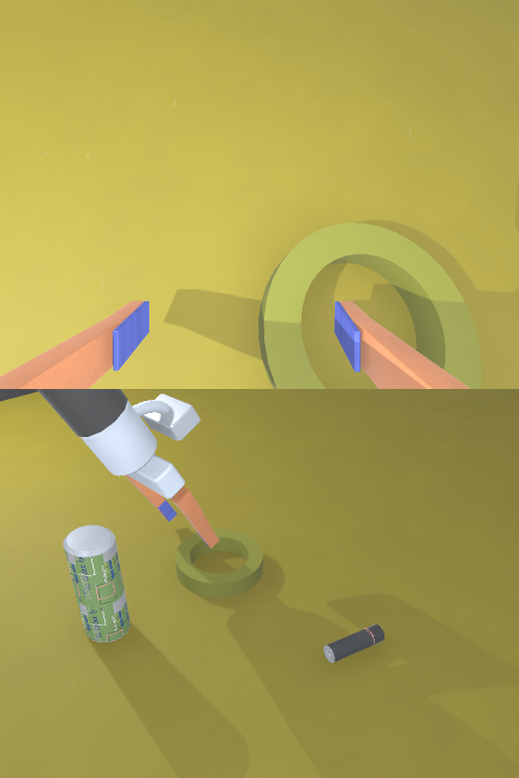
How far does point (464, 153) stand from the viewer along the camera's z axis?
0.234m

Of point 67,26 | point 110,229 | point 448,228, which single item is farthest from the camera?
point 67,26

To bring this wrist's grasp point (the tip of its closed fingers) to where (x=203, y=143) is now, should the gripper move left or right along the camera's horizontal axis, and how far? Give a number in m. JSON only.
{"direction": "left", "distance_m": 0.032}

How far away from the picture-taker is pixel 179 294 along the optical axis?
16.2 centimetres

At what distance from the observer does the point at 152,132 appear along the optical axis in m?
0.207

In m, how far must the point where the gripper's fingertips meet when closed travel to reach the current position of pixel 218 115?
0.148

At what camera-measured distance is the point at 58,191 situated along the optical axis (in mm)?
179

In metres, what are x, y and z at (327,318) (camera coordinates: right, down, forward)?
(0.040, 0.073, 0.166)

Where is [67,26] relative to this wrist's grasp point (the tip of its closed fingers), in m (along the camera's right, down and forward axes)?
(-0.157, -0.205, 0.103)

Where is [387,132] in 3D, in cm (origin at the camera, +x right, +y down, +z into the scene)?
(10.7, -5.2, 23.4)

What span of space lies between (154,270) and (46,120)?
0.137 m

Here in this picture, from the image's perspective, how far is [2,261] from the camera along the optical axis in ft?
0.519

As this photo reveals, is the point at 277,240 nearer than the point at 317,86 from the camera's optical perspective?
Yes

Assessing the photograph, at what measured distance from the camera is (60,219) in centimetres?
17.2

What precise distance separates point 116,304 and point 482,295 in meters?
0.225

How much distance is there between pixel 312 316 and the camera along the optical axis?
0.542 feet

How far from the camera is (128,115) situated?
0.689 feet

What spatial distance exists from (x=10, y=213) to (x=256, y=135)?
165 mm

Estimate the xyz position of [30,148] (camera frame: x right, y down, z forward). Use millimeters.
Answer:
(-155, -31, 189)

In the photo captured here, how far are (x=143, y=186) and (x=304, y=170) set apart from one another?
0.371 feet

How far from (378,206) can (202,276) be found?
0.130 meters

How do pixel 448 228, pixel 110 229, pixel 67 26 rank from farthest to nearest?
1. pixel 67 26
2. pixel 448 228
3. pixel 110 229

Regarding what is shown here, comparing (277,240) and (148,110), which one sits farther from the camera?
(148,110)

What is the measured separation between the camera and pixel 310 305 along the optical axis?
0.550ft

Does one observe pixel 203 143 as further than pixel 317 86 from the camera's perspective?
No

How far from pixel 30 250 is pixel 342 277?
0.614 feet
